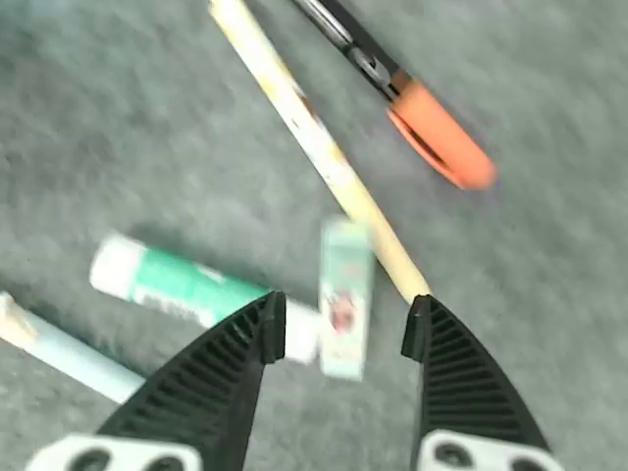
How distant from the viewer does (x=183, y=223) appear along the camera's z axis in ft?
0.54

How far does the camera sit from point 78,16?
0.468 ft

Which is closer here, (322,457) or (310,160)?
(310,160)

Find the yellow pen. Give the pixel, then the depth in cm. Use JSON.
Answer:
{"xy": [314, 147], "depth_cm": 15.2}

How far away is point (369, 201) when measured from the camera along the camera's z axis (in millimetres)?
162

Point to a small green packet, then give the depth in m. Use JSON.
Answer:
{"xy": [345, 295], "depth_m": 0.157}

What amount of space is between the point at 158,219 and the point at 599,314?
0.608 ft

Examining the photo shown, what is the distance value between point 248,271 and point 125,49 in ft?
0.29

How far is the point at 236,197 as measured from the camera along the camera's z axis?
0.16 meters

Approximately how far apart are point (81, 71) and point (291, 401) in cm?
15.0

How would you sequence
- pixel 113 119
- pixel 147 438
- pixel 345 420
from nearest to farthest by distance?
pixel 147 438 → pixel 113 119 → pixel 345 420

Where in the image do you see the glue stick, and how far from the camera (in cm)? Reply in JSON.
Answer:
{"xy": [187, 286], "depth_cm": 15.7}

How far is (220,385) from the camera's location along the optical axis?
9.1cm

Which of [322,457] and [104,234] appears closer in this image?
[104,234]

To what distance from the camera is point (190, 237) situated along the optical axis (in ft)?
0.55

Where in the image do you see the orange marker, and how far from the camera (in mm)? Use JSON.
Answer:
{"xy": [422, 117], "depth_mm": 151}

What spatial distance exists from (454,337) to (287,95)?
3.62 inches

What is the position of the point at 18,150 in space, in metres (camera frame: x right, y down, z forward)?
(-0.105, -0.029, 0.153)

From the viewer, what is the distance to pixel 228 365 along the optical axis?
99mm

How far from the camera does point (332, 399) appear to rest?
193mm

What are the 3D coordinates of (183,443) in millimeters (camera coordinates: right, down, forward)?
(-24, 36, 77)
